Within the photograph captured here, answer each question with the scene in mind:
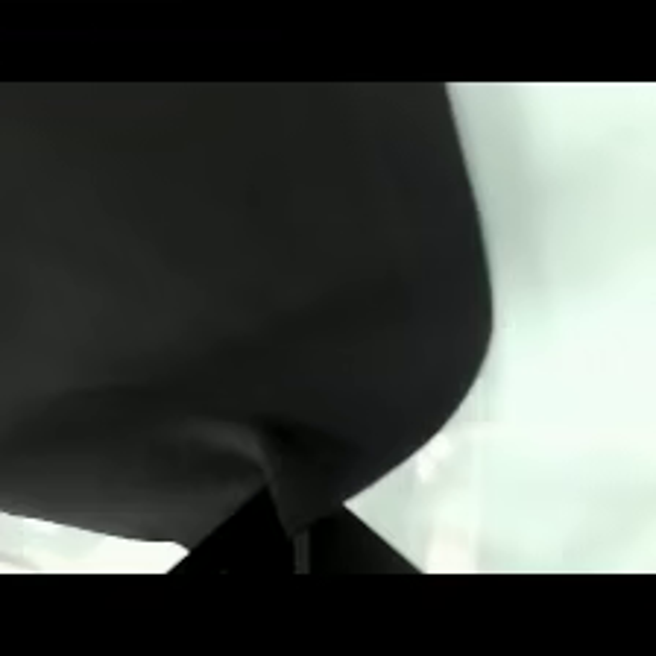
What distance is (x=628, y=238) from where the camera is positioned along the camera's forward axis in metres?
0.146

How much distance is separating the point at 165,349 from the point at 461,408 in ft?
0.294

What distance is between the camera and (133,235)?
18.9 cm

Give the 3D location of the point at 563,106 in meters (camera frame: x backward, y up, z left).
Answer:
(-0.137, 0.052, -0.057)

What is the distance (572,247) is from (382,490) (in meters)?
0.112

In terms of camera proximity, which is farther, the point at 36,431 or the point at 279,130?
the point at 36,431

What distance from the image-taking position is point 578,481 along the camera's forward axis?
19.0cm

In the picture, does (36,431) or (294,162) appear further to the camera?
(36,431)

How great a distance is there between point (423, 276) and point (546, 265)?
1.18 inches

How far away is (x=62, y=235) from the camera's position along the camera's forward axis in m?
0.195

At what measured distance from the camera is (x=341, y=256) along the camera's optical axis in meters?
0.177

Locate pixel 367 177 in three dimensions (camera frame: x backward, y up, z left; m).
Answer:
(-0.165, 0.046, -0.020)

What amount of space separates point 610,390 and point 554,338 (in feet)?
0.063

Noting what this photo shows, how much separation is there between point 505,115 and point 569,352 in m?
0.061

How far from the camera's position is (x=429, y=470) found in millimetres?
217

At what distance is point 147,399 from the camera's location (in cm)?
21.1

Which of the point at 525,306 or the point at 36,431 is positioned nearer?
the point at 525,306

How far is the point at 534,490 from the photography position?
0.200 meters

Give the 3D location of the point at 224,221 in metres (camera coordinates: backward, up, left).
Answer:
(-0.180, 0.039, 0.016)

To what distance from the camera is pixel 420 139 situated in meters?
0.156

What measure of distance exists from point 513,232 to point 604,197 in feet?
0.068
